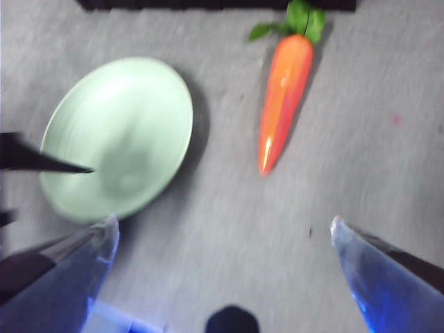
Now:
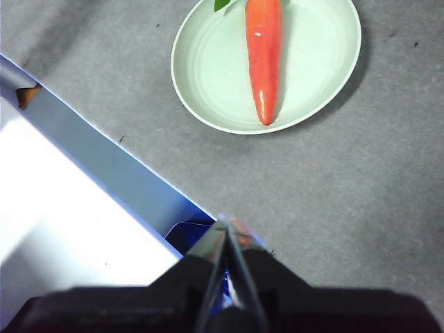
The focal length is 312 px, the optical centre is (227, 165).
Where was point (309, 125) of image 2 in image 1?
[175, 190]
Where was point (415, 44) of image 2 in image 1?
[242, 97]
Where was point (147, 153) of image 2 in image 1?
hidden
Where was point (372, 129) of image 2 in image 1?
[224, 179]
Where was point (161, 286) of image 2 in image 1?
on the gripper
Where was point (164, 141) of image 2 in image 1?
hidden
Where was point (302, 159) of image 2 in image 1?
[175, 224]
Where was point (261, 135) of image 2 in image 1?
[136, 211]
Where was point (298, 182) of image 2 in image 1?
[176, 246]
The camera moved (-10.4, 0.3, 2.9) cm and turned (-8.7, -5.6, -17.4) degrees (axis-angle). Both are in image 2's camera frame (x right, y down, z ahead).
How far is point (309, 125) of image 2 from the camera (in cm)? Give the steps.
Same point in image 1: (175, 190)
Lens distortion: small
Corrected for the turn = (175, 190) rotated by (8.7, 5.6, 17.4) degrees = (208, 131)
Parallax in x = 208 - 309 = -101 px
Pixels from centre = 208 - 227 = -19 px
Depth = (focal length × move right - pixels from centre × move ahead) / parallax = (312 × (-10.4) - (-19) × 2.9) / (-101) = (-3244.8 - (-55.1)) / (-101) = -3189.7 / (-101) = 31.6 cm
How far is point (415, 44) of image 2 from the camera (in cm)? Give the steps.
Same point in image 1: (242, 97)
Lens distortion: small
Corrected for the turn = (242, 97) rotated by (8.7, 5.6, 17.4) degrees = (302, 58)
Parallax in x = 302 - 415 = -113 px
Pixels from centre = 302 - 227 = 75 px
Depth = (focal length × move right - pixels from centre × move ahead) / parallax = (312 × (-10.4) - 75 × 2.9) / (-113) = (-3244.8 - 217.5) / (-113) = -3462.3 / (-113) = 30.6 cm
